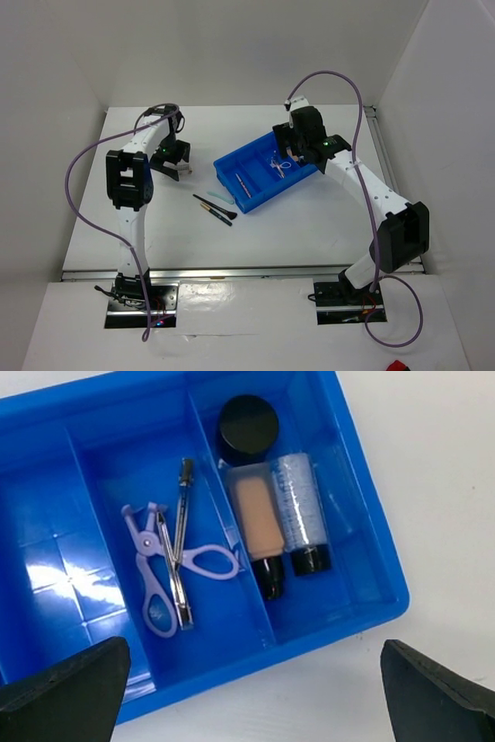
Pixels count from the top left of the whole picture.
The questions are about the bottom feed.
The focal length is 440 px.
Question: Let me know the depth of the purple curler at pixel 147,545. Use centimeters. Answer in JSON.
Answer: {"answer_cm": 32.1}

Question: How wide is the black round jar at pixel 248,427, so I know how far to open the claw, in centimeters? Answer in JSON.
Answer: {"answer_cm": 4.5}

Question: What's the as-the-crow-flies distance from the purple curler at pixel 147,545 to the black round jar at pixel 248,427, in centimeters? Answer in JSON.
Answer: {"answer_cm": 11.3}

